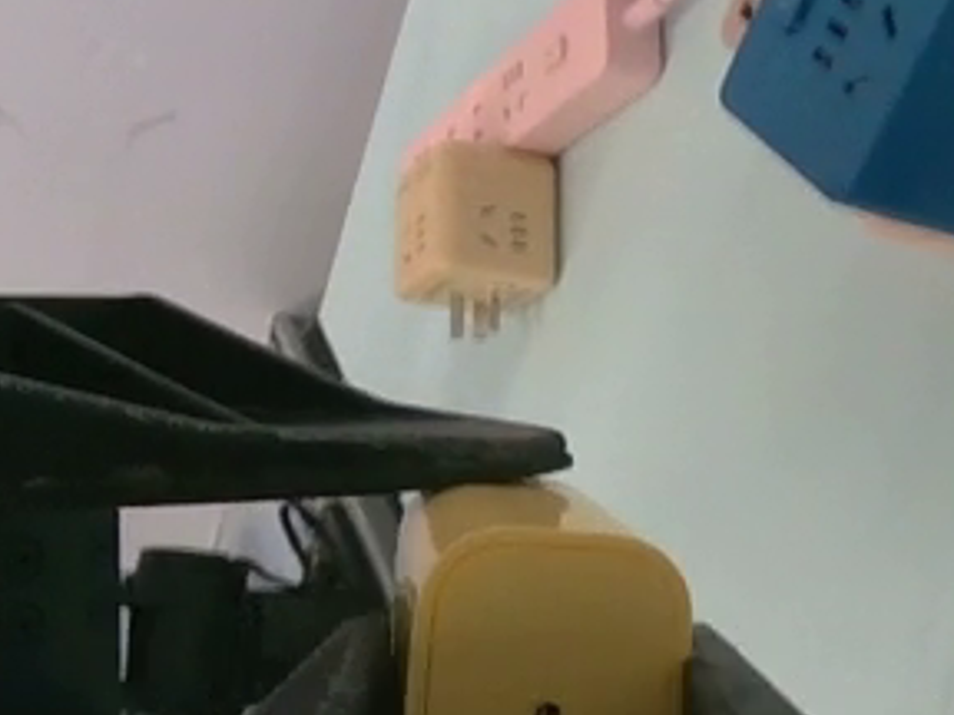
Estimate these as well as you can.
(1) If only the left half of the picture were blacked out, would the blue cube socket be mostly blacked out too?
Solution: No.
(2) Which way would a fan aimed from the tan plug at the blue cube socket push the air, left or right as seen by the camera?
Solution: Right.
(3) Suppose a cable pulls the blue cube socket and the tan plug toward the lens at the same speed. Does the tan plug arrive first?
Solution: No.
(4) Would the blue cube socket take up more of the picture if it were relocated to the pink power strip's position?
Solution: No.
